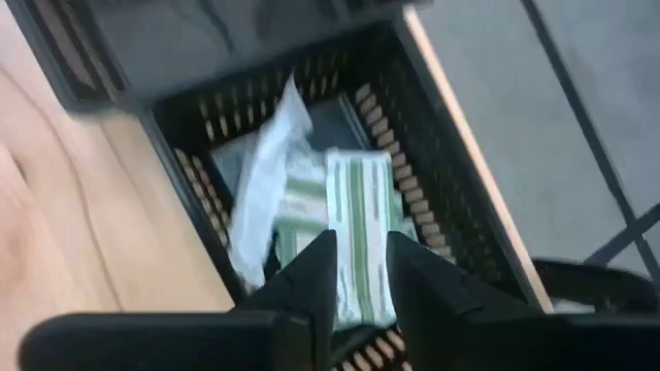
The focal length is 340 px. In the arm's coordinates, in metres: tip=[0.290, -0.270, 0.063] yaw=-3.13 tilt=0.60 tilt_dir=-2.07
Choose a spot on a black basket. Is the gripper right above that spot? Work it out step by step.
Black basket: pixel (356, 65)
Going straight down, the gripper lands at: (308, 241)
Gap right in the image ≈ 0.017 m
Gap up in the image ≈ 0.089 m
Image right, in the arm's axes = (cos(yaw), sin(yaw)) = (cos(-3.13), sin(-3.13)) = (-1.000, -0.012)
Image up, in the arm's axes = (-sin(yaw), cos(yaw)) = (0.012, -1.000)
Move = gap right × image right + gap up × image up = 0.017 × (-1.000, -0.012) + 0.089 × (0.012, -1.000) = (-0.016, -0.089) m
Goal = tip + move = (0.290, -0.270) + (-0.016, -0.089) = (0.274, -0.359) m
Distance to move = √((-0.016)² + (-0.089)²) = 0.090 m
Lined up (within 0.02 m)? 0.090 ≥ 0.02, so no
